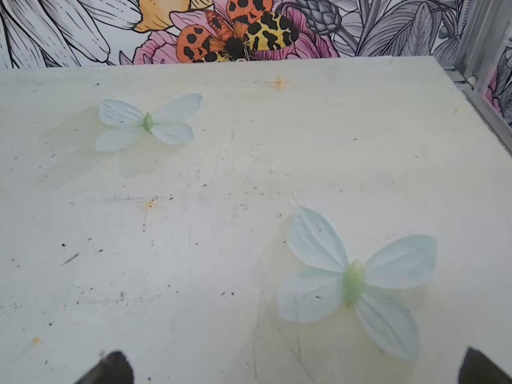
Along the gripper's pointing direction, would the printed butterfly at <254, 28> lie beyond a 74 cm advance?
No.
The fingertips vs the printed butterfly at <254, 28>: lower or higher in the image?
Lower.
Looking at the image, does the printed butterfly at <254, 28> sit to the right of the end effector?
No.
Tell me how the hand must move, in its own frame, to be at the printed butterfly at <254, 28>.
4.5 cm to the left, 5.5 cm up, 38.7 cm forward.
